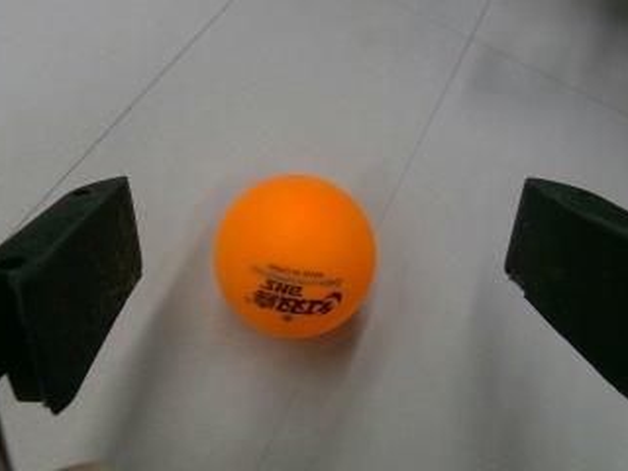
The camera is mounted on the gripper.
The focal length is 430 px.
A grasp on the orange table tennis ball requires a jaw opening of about 3.7 cm.
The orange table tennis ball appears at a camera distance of 9.0 cm.
